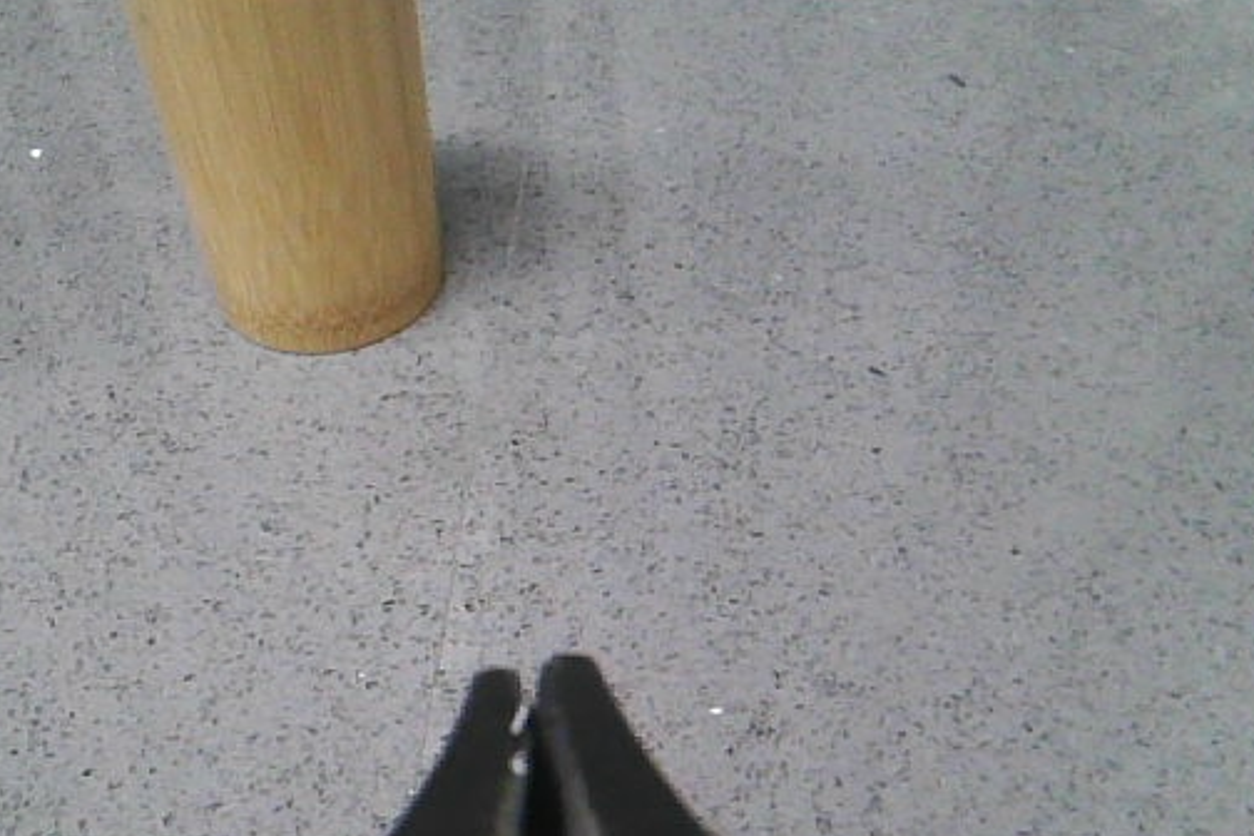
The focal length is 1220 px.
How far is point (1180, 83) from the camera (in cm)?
49.1
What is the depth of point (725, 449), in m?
0.367
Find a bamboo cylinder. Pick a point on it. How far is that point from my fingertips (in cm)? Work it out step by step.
Where the fingertips would meet: pixel (558, 757), depth ~ 11.7 cm
Bamboo cylinder: pixel (277, 140), depth ~ 33.4 cm
Ahead = object depth - fingertip depth = 33.4 - 11.7 = 21.7 cm
Right of the fingertips ~ -7.1 cm
Down from the fingertips ~ -10.8 cm
Straight-line distance = sqrt(ahead**2 + right**2 + down**2) = sqrt(21.7**2 + (-7.1)**2 + (-10.8)**2) = 25.3 cm
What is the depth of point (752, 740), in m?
0.303
